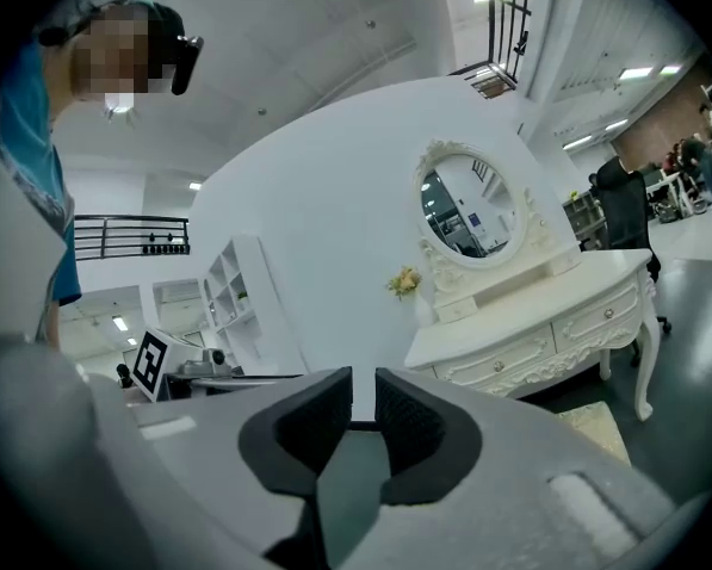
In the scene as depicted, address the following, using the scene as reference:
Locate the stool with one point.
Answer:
(593, 426)

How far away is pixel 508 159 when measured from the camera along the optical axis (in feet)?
1.971

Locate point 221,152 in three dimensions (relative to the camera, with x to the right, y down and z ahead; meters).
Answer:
(-3.370, -3.257, 3.251)

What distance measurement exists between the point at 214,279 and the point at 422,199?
200.5 cm

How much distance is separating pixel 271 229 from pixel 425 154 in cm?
123.3

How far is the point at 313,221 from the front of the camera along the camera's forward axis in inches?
46.35

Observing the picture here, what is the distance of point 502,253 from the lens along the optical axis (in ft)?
2.279

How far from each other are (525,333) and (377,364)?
2.798ft

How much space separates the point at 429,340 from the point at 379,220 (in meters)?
0.676

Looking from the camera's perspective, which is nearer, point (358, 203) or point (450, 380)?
point (450, 380)

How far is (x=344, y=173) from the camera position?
1.025 metres

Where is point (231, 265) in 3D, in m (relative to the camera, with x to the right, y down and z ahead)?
(-1.098, -0.170, 1.423)

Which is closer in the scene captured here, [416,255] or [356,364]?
[416,255]

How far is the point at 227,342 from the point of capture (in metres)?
1.620

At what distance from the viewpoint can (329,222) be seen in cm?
111.8

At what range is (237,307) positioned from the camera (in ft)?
4.451

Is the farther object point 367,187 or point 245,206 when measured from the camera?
point 245,206

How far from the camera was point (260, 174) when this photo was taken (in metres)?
1.386
